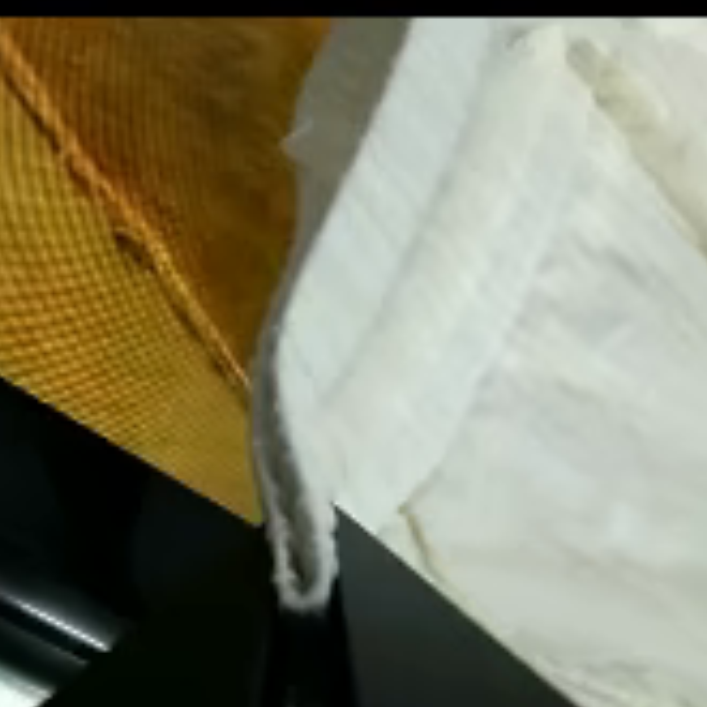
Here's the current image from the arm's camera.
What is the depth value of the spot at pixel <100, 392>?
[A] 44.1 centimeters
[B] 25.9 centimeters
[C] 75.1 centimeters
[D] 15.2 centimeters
B

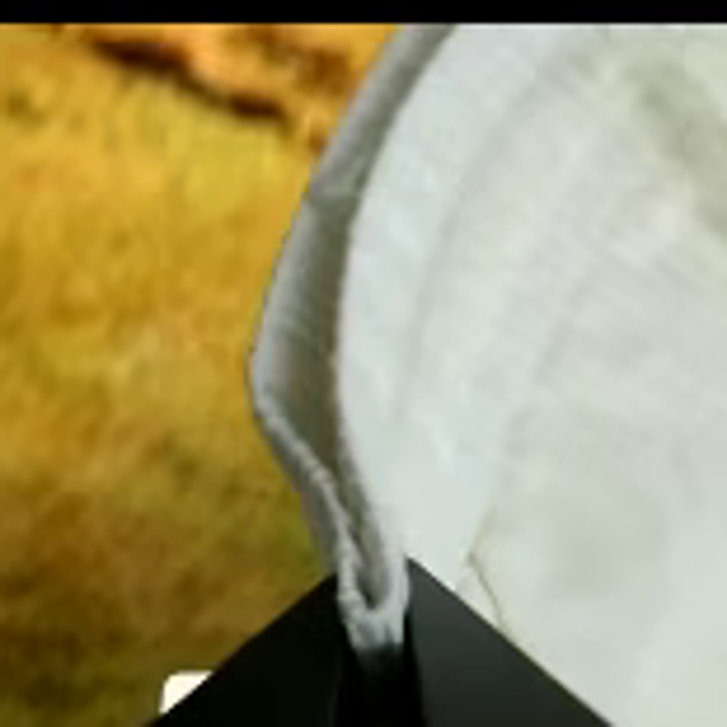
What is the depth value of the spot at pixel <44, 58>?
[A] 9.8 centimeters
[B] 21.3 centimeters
B

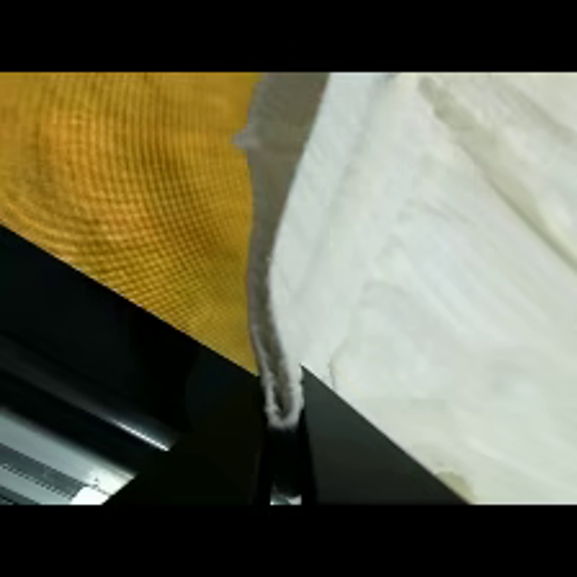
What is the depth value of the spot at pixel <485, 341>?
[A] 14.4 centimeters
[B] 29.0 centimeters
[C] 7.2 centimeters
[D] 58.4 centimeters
B

